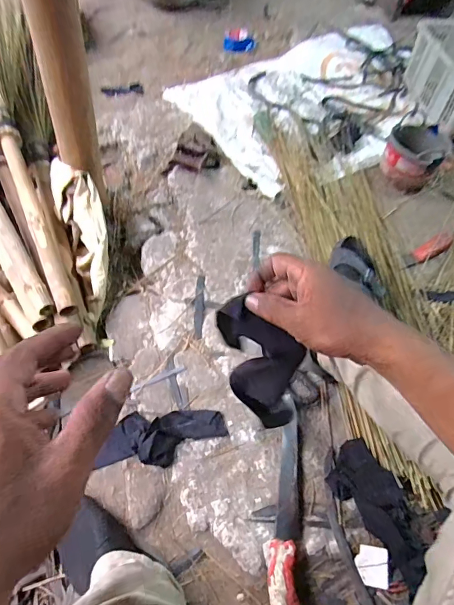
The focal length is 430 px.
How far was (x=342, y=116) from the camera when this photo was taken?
1164 millimetres

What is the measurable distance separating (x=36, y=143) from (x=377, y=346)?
0.98 m

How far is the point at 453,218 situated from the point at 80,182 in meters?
0.84

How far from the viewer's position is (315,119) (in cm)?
115.5

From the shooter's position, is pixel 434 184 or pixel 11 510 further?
pixel 434 184

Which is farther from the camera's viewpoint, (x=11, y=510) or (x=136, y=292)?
(x=136, y=292)

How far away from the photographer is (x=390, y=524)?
2.184 ft

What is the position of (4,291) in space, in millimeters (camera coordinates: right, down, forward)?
(-435, -22, 838)

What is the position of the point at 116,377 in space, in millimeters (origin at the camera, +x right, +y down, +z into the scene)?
(-68, 46, 264)

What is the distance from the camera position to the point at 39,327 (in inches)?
30.19

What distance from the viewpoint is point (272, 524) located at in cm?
66.0

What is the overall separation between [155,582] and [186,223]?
0.66 m

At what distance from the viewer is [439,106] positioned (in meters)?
1.13

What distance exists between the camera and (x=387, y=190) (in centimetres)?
104.9

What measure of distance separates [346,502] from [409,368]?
44.8 centimetres

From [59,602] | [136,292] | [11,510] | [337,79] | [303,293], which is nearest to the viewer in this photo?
[11,510]

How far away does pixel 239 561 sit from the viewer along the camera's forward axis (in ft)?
2.10

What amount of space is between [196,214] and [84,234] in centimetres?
24.4

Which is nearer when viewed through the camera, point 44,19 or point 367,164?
point 44,19

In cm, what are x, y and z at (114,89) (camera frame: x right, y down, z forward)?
(-32.0, -60.4, 121.2)

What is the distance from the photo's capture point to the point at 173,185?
100.1 centimetres

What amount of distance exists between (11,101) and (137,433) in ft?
2.81

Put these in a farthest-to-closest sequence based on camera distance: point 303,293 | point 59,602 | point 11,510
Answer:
point 59,602 > point 303,293 > point 11,510
